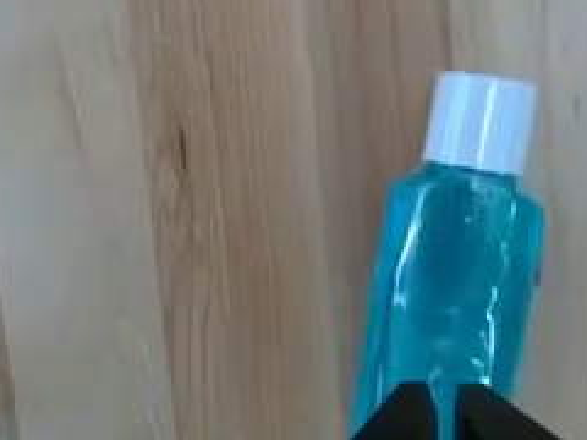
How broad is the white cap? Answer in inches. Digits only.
0.8

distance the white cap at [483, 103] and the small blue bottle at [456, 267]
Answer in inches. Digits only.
1.4

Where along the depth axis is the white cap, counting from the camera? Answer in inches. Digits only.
6.6

